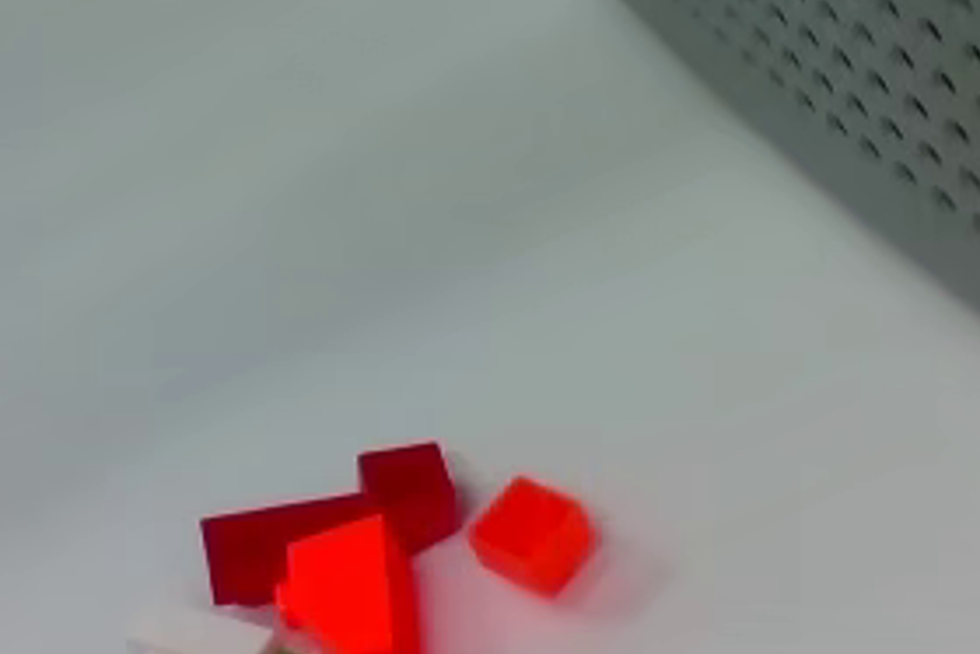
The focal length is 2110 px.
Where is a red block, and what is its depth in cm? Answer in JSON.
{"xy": [348, 589], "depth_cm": 37.5}
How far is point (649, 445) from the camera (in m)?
0.392
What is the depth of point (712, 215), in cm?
43.3
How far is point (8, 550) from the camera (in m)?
0.442
